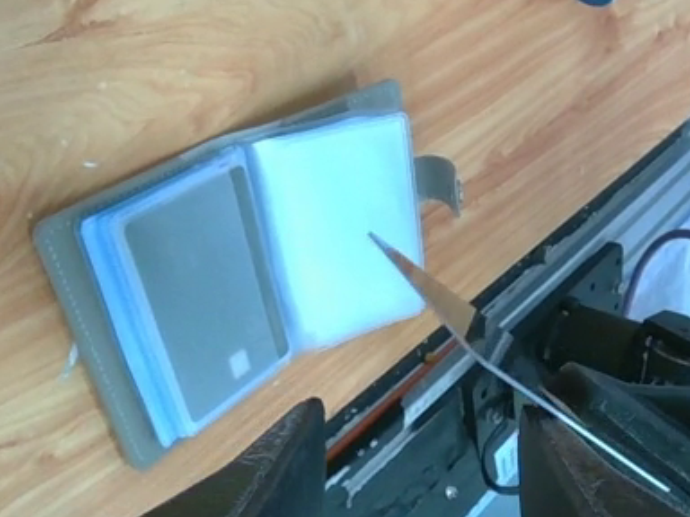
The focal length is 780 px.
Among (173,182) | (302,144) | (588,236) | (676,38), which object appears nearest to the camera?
(173,182)

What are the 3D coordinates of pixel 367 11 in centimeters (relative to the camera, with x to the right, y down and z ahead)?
(1.0, -10.3, 33.7)

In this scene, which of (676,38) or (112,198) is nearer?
(112,198)

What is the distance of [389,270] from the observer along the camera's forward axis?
1.075ft

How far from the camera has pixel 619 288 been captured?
1.927 ft

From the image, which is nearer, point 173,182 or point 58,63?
point 58,63

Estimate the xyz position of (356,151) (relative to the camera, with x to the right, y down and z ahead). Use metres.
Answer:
(0.005, -0.040, 0.300)

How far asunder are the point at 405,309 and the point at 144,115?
140mm

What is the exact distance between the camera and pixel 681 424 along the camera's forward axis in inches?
8.09

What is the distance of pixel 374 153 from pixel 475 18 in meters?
0.132

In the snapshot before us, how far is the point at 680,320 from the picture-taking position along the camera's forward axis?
459mm

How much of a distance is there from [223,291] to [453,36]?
0.178m

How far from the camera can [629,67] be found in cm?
53.3

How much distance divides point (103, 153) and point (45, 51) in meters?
0.035

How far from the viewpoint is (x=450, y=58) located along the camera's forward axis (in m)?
0.385

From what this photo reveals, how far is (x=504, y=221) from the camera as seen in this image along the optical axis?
1.498ft

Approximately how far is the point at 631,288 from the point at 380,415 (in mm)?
294

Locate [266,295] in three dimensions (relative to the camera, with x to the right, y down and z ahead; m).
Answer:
(-0.030, 0.015, 0.312)

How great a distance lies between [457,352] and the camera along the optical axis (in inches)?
17.89

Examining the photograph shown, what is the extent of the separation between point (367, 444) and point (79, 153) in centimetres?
21.9

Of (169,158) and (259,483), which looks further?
(169,158)

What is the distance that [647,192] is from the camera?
1.984 feet

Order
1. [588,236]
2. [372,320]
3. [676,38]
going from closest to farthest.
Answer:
[372,320] < [588,236] < [676,38]
